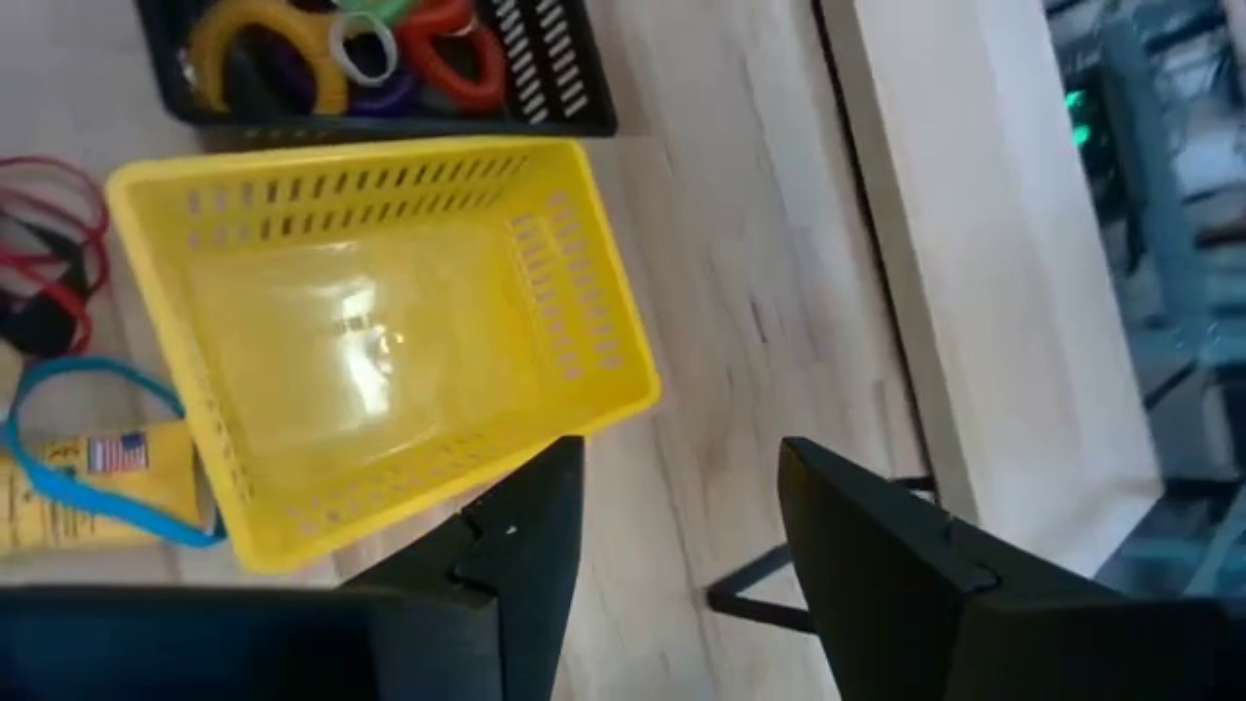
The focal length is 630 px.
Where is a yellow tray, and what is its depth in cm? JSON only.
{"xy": [382, 281], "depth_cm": 25.1}
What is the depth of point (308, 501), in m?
0.213
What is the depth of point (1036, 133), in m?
0.302
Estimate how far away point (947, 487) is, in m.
0.219
